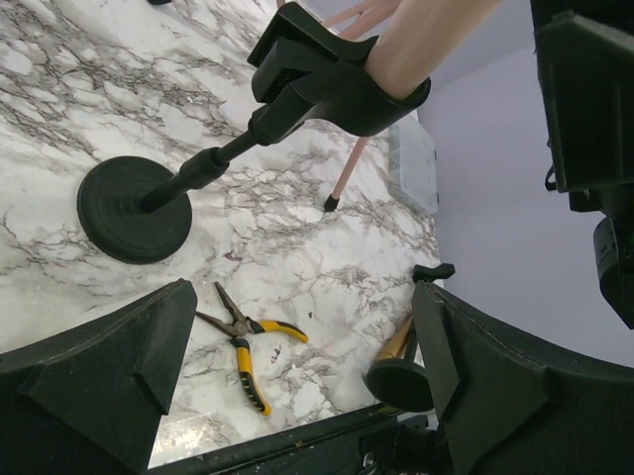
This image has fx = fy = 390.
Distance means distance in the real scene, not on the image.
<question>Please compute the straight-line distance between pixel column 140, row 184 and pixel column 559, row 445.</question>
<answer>39.9 cm</answer>
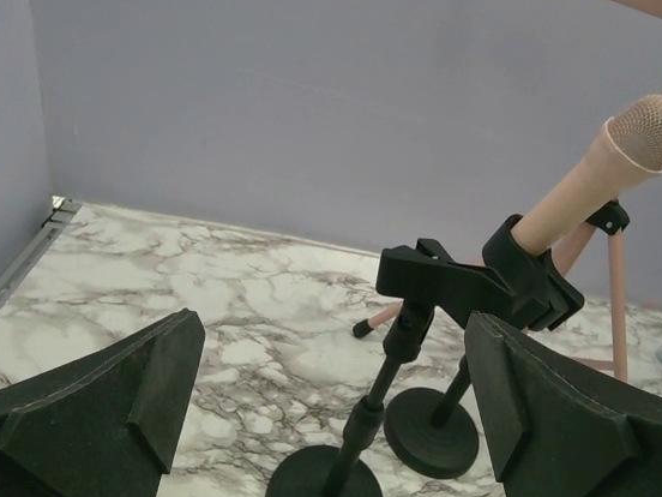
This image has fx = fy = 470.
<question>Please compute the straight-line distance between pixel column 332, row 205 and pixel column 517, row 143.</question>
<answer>29.9 cm</answer>
